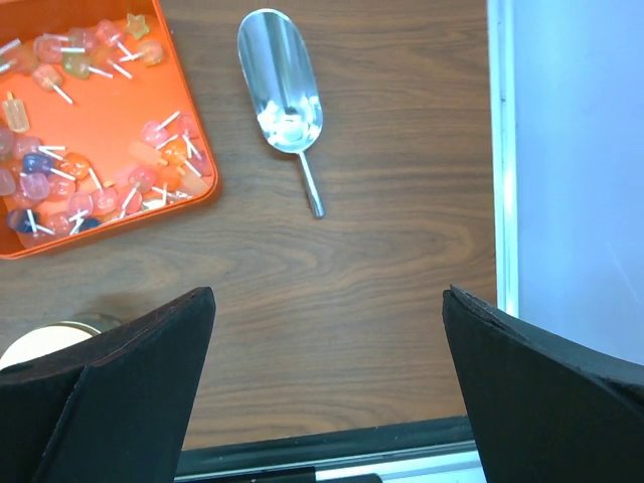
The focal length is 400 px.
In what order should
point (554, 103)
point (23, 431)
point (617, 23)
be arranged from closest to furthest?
point (23, 431)
point (617, 23)
point (554, 103)

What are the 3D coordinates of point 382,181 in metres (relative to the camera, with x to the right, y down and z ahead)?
(0.054, -0.067, 0.404)

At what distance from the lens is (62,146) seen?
34.9 centimetres

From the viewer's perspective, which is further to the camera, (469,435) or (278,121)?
(469,435)

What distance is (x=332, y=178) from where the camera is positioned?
1.295 feet

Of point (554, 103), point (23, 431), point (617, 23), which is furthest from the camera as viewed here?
point (554, 103)

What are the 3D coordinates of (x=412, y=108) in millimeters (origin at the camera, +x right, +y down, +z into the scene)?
(85, -144, 408)

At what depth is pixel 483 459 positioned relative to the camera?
0.113m

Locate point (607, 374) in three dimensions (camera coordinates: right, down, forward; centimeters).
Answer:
(4.9, 2.2, 6.8)

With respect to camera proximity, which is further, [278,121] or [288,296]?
[288,296]

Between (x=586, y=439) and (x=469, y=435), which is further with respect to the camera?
(x=469, y=435)

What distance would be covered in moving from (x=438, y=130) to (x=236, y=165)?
0.210m

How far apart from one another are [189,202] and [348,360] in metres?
0.216

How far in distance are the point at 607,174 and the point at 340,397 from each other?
32.9cm

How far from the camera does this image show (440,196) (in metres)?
0.415

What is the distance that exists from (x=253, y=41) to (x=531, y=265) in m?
0.375

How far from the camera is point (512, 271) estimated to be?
1.433 ft

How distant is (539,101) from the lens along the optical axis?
17.11 inches

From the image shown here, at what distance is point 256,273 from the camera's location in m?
0.384

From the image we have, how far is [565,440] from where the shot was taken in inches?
2.99

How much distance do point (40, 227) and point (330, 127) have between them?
277 mm

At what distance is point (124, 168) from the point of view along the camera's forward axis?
35.8 cm

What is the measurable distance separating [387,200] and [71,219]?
0.961 ft
